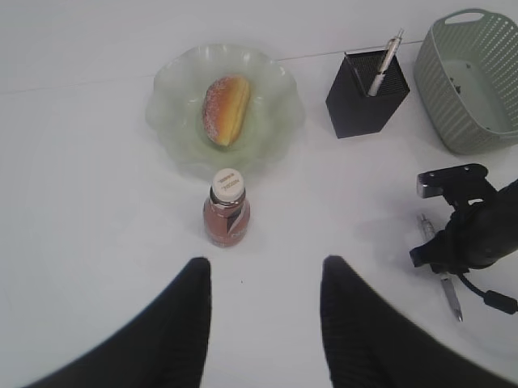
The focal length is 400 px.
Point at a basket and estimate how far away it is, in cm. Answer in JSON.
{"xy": [466, 64], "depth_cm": 69.3}
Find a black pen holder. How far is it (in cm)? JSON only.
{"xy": [358, 113], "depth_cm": 54.9}
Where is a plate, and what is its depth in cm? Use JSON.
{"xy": [182, 82], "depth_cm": 59.0}
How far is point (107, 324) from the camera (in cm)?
48.3
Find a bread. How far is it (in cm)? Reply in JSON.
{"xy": [227, 97], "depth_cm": 55.3}
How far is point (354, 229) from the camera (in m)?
0.557
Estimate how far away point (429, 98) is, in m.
0.627
